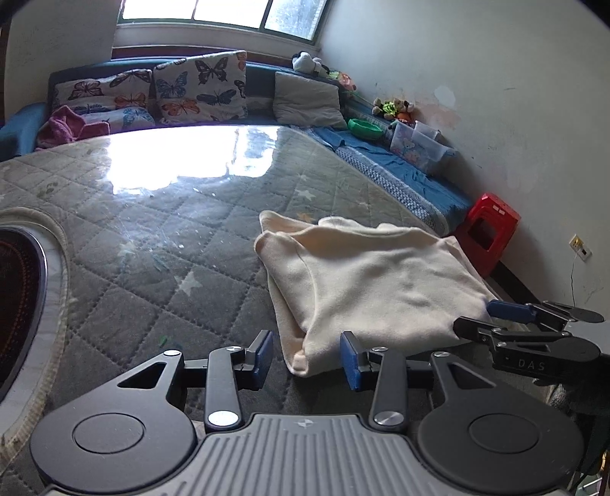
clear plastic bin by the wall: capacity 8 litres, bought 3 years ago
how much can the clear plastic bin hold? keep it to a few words 8 litres
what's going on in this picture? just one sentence a robot gripper faces a folded cream cloth lying on a grey quilted cover with stars, with a blue couch, butterfly pillows and some stuffed toys in the background.
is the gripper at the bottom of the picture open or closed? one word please open
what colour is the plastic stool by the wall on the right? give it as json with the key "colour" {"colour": "red"}
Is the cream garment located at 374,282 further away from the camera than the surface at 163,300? Yes
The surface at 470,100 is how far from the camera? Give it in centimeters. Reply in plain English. The camera sees the surface at 470,100 at a depth of 149.6 cm.
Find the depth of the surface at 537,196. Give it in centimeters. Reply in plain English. The distance from the camera to the surface at 537,196 comes out to 134.0 cm.
